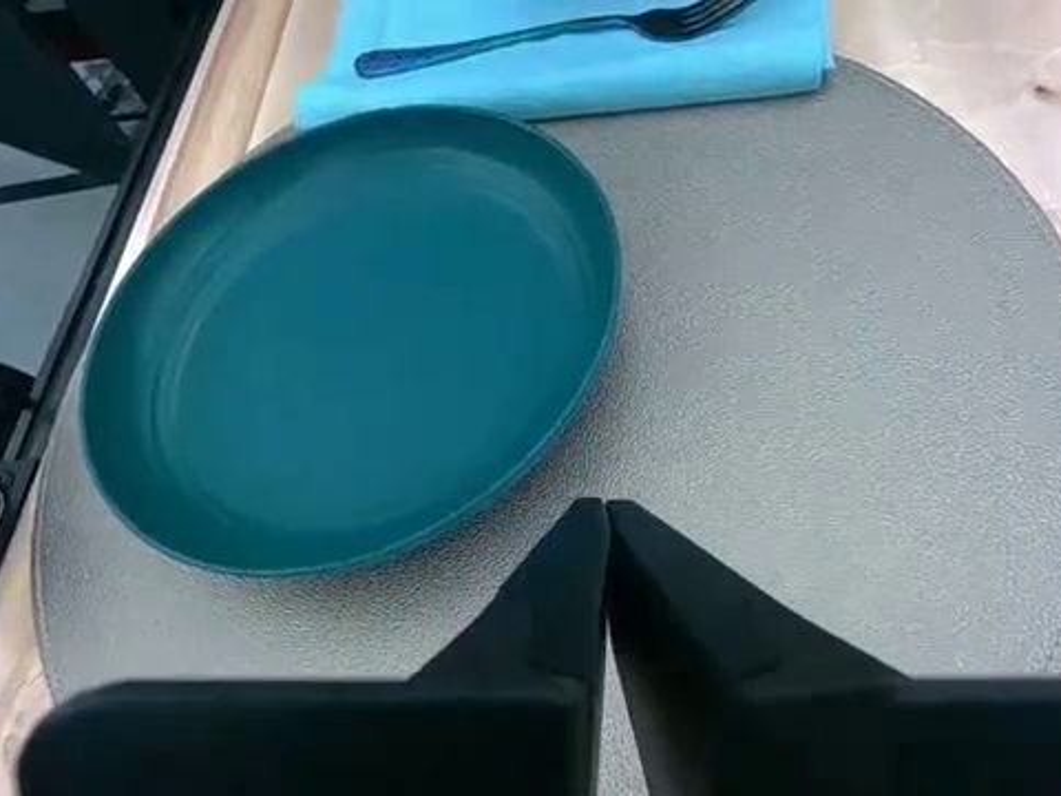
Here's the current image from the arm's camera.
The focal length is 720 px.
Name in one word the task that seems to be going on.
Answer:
Table-setting
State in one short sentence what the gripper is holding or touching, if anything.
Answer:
The gripper doesn't appear to be holding anything.
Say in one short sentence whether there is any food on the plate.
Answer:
No, the plate is empty.
Would you mind estimating how wide the round teal plate @ (x=352, y=332) is? Answer in a sentence.
Answer:
The span of the round teal plate @ (x=352, y=332) from edge to edge is 19.4 cm.
